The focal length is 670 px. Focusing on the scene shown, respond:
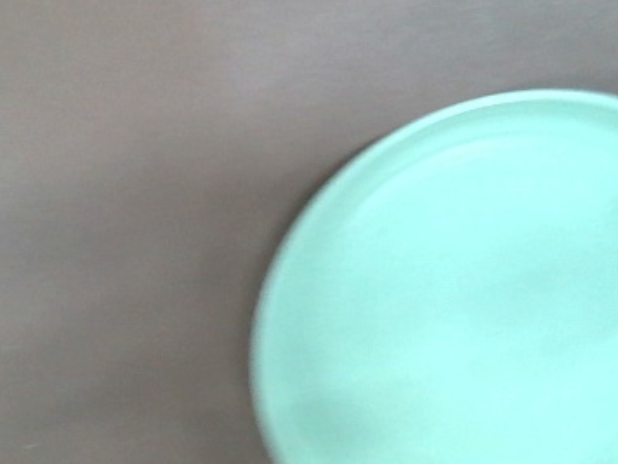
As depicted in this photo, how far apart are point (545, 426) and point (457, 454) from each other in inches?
1.50

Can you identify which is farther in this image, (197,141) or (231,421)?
(231,421)

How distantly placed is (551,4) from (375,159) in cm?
8.3

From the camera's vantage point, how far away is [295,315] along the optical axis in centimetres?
25.7

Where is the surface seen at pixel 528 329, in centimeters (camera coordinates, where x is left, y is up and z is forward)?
(-8.7, -3.8, 26.1)

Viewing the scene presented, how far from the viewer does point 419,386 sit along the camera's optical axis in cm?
26.8

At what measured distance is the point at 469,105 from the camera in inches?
9.02

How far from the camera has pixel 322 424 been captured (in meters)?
0.268

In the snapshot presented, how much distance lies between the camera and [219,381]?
10.80 inches

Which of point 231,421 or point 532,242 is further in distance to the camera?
point 231,421

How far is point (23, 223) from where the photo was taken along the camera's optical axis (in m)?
0.265

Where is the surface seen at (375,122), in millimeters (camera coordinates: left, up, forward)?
(-25, 40, 252)

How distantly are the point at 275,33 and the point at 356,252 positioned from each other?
0.278 feet

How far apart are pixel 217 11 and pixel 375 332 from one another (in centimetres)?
13.3

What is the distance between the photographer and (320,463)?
0.872ft

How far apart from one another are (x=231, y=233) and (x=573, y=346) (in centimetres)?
14.2

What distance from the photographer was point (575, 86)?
0.246m

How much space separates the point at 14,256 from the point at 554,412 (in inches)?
8.91

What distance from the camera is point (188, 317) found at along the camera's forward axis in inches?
10.61

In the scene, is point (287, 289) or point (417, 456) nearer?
point (287, 289)

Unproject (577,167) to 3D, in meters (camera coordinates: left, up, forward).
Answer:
(-0.098, 0.023, 0.246)
